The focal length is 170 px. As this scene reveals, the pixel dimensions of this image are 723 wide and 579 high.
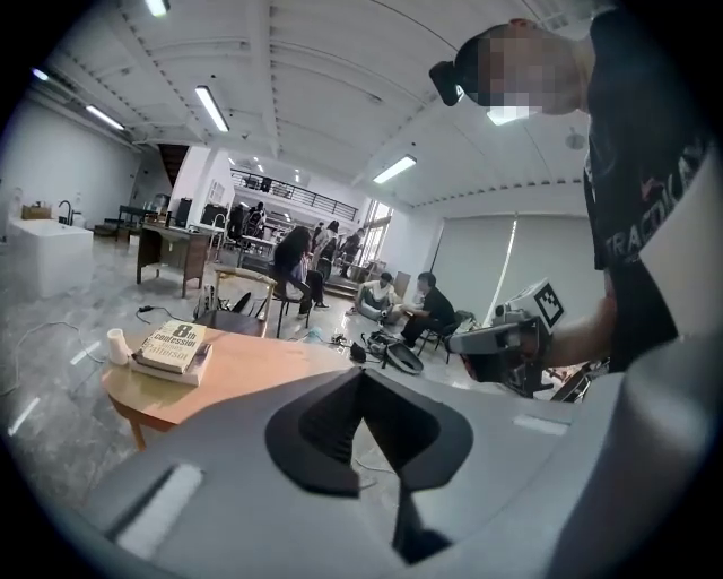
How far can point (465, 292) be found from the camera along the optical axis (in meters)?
2.952

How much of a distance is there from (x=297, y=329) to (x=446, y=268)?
316.3 cm

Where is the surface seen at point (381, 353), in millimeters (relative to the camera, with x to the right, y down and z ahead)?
(228, 756, 1836)

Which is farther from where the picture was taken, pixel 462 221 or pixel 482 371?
pixel 462 221

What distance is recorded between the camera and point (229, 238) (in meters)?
3.846

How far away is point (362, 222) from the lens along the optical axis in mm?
5013

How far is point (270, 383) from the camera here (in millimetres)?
515

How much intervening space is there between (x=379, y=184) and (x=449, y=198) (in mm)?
1720

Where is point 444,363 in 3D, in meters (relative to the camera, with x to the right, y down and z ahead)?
(1.167, 1.084, 2.132)

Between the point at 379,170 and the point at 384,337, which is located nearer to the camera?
the point at 384,337

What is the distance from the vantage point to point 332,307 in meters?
3.107

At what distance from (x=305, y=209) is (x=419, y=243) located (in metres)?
3.406

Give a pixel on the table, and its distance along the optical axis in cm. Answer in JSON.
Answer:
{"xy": [249, 363], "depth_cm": 56.2}

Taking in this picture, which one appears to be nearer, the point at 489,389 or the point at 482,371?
the point at 482,371

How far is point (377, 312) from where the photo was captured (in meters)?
3.050

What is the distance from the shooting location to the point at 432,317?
2044 millimetres

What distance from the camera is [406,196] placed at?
403.7cm

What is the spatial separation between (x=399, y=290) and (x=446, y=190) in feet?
8.716
